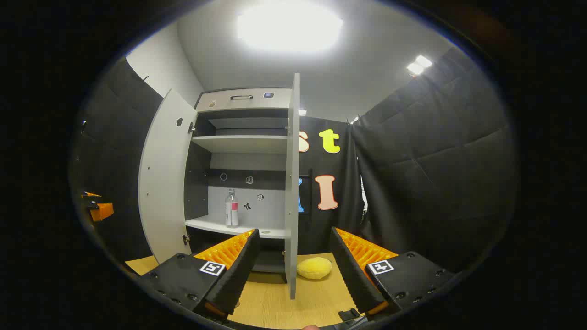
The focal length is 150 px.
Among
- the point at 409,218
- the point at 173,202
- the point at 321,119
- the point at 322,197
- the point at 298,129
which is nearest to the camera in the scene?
the point at 298,129

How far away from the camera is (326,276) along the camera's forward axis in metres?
0.579

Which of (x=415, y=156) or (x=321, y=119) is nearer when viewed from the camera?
(x=415, y=156)

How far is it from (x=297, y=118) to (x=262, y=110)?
0.353 meters

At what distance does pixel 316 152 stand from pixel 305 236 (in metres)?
0.770

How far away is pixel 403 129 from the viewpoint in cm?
70.2

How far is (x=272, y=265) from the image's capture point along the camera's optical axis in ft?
1.931

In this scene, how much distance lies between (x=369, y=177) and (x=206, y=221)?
1.135 meters

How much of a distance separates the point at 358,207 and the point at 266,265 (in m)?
0.862

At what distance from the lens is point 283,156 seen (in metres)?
0.832

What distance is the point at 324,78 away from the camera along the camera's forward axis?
1.501 meters

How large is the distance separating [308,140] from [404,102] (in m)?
0.856

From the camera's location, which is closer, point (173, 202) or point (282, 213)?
point (173, 202)

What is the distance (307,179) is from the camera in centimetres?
109.9

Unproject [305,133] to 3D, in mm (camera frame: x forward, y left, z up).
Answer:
(1254, -98, 347)

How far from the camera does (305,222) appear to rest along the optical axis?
1.018 metres

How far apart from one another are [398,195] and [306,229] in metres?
0.705

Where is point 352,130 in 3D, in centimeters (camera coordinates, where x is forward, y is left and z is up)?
(130.3, -57.2, 41.3)

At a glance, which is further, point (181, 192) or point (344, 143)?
point (344, 143)

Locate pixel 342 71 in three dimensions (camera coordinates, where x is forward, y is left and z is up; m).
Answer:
(1.335, -0.592, 1.339)

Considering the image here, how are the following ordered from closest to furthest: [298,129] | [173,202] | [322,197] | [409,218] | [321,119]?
1. [298,129]
2. [173,202]
3. [409,218]
4. [322,197]
5. [321,119]

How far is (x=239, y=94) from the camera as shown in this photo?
607mm

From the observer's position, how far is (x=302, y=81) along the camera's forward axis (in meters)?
1.597
